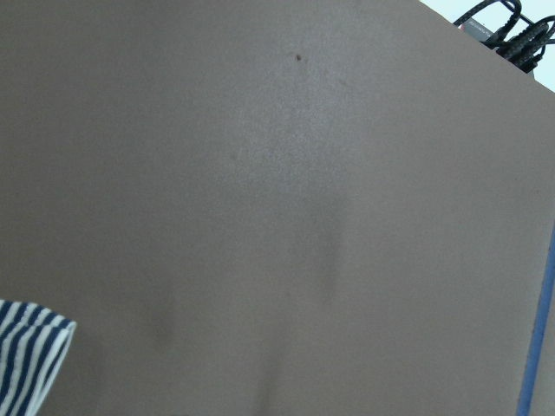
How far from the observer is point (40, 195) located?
17.1 centimetres

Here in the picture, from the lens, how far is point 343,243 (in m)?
0.221

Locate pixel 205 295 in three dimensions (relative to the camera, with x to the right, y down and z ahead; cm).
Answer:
(-3.5, 4.2, 19.1)

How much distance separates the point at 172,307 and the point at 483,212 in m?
0.201

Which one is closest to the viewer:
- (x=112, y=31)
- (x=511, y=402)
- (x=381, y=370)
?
(x=112, y=31)

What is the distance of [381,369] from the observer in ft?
0.723

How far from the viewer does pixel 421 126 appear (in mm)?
249

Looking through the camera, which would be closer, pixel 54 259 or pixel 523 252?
pixel 54 259

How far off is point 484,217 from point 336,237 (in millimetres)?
109

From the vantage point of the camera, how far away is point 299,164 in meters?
0.217

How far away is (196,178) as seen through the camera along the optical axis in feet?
0.642

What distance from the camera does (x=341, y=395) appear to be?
0.210m

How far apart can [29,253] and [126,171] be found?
52 millimetres

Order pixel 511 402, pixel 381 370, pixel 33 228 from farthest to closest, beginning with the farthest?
pixel 511 402 → pixel 381 370 → pixel 33 228

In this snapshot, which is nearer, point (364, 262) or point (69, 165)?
point (69, 165)

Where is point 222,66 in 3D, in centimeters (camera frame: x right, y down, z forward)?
(-2.9, -7.2, 20.7)

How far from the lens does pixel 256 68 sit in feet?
0.700

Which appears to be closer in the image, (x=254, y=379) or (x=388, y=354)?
(x=254, y=379)

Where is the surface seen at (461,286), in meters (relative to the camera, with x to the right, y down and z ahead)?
(0.113, 0.049, 0.247)

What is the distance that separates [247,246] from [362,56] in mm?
133

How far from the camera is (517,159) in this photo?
27.6cm

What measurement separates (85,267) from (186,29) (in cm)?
12.5

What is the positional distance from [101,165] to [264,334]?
11.1 centimetres
